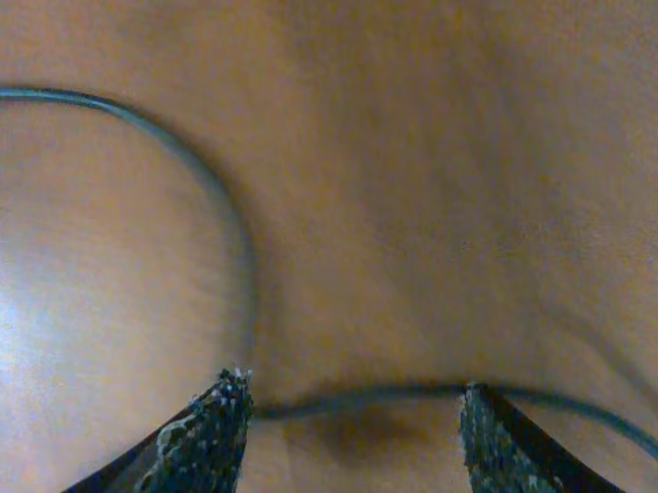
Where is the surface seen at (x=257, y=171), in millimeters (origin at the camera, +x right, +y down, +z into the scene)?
(-20, -21, 130)

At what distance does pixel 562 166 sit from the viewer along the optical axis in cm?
12.9

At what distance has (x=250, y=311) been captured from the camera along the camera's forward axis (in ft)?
0.393

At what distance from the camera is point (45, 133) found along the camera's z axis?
134 mm

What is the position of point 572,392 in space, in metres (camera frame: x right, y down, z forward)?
(0.064, 0.039, 0.112)

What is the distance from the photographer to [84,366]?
11.7 cm

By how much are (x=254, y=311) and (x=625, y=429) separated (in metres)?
0.102

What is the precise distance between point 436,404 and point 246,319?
5.4cm

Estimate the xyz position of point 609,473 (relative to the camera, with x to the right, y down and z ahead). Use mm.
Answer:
(71, 58, 107)

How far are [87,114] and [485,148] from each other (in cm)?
11.8

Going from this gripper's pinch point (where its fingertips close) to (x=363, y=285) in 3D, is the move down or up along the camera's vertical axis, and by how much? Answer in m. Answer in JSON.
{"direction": "up", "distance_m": 0.023}

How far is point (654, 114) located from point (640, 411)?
9.2cm

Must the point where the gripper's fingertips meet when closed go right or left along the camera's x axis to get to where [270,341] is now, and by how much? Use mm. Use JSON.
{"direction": "left", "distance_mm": 22}

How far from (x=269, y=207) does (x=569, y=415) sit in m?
0.098

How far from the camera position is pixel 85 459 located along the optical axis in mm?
111

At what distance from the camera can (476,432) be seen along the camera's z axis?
0.295 feet

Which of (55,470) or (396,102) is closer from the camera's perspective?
(55,470)

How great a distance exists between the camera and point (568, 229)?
0.124 metres

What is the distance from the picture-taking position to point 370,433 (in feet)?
0.365

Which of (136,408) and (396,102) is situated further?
(396,102)

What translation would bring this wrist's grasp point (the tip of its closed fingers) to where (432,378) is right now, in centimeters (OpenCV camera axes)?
(2.0, 0.1, 1.9)

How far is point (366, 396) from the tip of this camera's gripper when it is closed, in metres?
0.019

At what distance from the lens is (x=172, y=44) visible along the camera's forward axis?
14.2 centimetres

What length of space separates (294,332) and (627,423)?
0.091 metres
